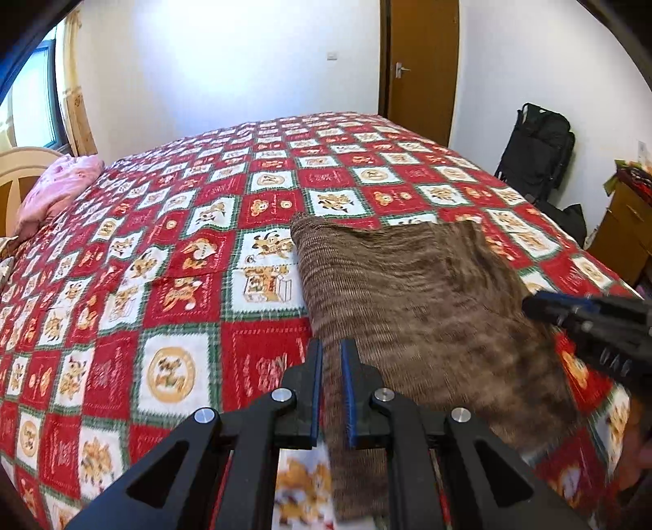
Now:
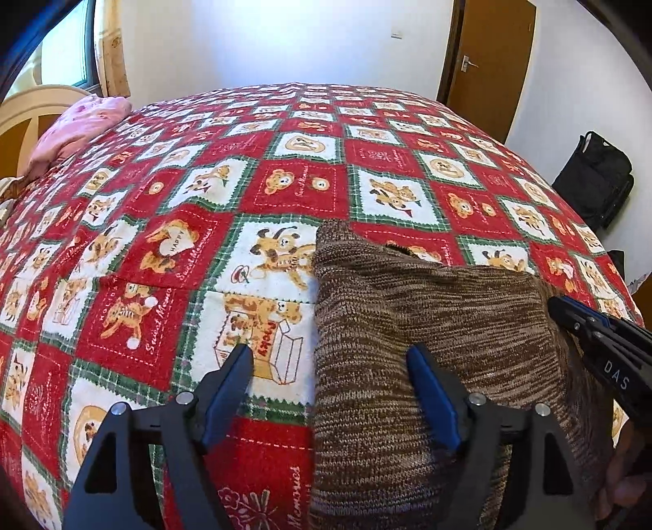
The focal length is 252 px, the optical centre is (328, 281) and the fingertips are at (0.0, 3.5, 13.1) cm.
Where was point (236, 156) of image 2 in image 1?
[225, 195]
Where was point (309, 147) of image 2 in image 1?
[273, 181]
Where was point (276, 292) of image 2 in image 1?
[272, 263]
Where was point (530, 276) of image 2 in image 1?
[425, 224]
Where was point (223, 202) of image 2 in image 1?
[226, 225]
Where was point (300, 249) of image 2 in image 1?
[281, 241]
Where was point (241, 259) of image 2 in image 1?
[248, 252]
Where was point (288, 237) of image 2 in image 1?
[273, 237]
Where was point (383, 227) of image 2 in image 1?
[329, 220]
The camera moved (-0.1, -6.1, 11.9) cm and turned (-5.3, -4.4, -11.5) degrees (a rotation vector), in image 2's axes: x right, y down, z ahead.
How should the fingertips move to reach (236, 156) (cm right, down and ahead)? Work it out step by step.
Same point in image 1: (225, 195)
Lens distortion: noticeable, but triangulation still works here
Without the rotation = (225, 195) rotated by (5.3, 4.4, 11.5) degrees = (265, 153)
Disparity in x = 265 - 236 = 29 px
Pixels from centre = 265 - 328 = -63 px
Depth = (focal length * move right - pixels from centre * move ahead) / disparity = (252 * (-0.1) - (-63) * 11.9) / 29 = (-25.2 - (-749.7)) / 29 = 724.5 / 29 = 25.0 cm
Right of the camera ≈ -10.7 cm
Down from the camera ≈ -14.4 cm
Offset = (right, down, depth) - fingertips = (-10.7, -14.4, 25.0) - (0.0, 3.5, 13.1) = (-10.7, -17.9, 11.9) cm
Between the fingers? no
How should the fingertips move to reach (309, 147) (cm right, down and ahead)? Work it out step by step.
Same point in image 1: (273, 181)
Lens distortion: too large to triangulate
Depth by eye ≈ 28.2 cm
Right of the camera ≈ -2.4 cm
Down from the camera ≈ -16.7 cm
Offset = (right, down, depth) - fingertips = (-2.4, -16.7, 28.2) - (0.0, 3.5, 13.1) = (-2.4, -20.2, 15.1) cm
Between the fingers? no
